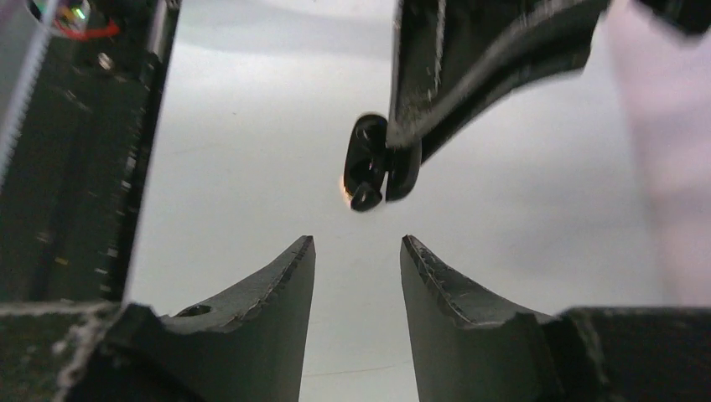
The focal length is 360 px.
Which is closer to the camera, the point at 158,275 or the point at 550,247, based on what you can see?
the point at 158,275

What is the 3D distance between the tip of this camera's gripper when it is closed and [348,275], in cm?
28.6

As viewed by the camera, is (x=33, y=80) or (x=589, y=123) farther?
(x=589, y=123)

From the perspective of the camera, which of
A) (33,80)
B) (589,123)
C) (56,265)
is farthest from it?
(589,123)

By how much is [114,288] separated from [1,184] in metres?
0.160

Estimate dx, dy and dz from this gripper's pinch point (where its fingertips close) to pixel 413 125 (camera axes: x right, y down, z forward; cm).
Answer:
(2.9, -5.7, 3.4)

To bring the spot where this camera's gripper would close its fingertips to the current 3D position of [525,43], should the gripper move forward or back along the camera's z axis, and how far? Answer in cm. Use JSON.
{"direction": "forward", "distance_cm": 3.1}

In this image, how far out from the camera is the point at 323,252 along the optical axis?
428 mm

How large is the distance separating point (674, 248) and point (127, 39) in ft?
2.588

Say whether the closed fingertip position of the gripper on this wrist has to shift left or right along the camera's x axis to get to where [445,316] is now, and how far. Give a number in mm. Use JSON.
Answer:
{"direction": "right", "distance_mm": 18}

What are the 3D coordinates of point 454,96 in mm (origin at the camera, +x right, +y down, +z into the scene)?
(48, -54, 182)

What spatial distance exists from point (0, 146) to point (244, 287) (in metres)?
0.467

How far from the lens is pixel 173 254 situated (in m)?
0.392

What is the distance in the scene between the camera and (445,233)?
469 millimetres

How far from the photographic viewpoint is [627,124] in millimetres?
595

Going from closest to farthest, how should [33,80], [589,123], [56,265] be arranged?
1. [56,265]
2. [33,80]
3. [589,123]

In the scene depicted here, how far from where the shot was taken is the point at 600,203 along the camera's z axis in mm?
536

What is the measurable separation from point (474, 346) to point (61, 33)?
0.575m

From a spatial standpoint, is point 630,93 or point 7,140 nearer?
point 7,140

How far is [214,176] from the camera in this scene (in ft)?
1.397

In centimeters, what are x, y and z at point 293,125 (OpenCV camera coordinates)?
(-8.5, -10.0, 46.6)

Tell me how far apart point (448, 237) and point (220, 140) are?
1.026ft

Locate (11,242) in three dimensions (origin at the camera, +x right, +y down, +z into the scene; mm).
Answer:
(-348, 40, 359)

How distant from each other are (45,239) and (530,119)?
0.637 metres

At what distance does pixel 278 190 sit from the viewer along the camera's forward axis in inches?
17.23

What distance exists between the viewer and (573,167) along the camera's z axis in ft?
1.788

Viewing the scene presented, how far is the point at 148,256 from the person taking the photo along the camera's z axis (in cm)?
38.6
